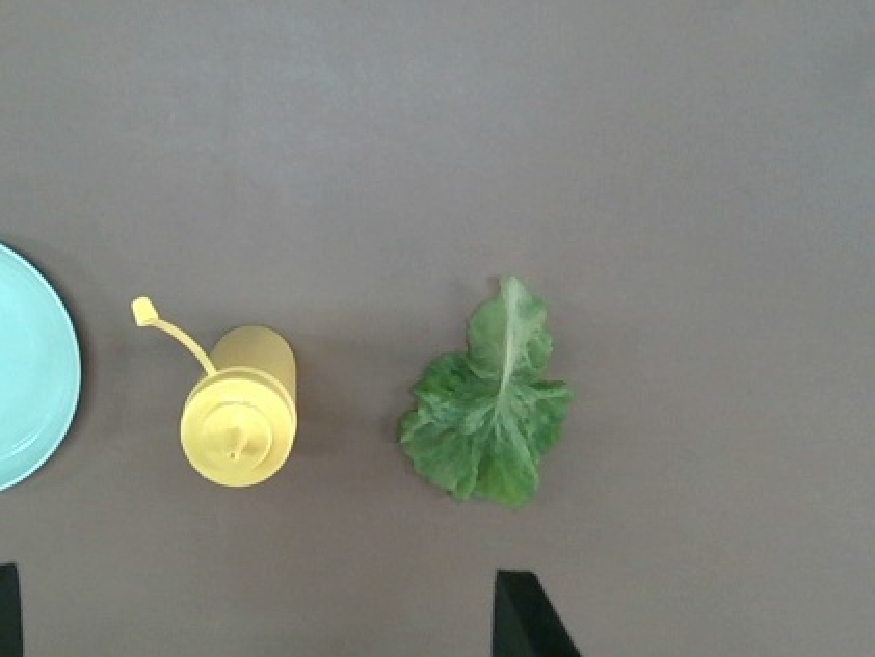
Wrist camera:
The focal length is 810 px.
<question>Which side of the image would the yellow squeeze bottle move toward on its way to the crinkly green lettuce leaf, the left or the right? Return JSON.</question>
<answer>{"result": "right"}</answer>
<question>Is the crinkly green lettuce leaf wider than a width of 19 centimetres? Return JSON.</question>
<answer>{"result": false}</answer>
